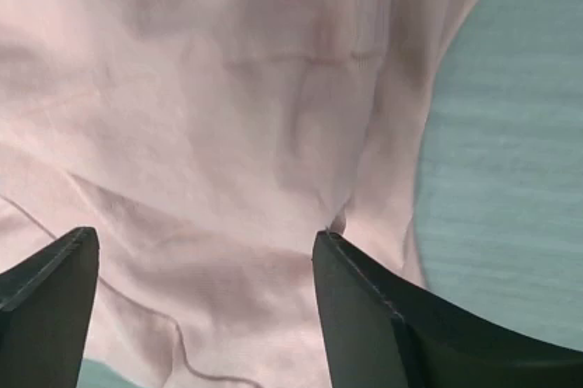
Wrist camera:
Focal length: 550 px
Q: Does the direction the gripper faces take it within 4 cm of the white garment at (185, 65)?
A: yes
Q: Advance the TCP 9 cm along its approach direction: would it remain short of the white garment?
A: no
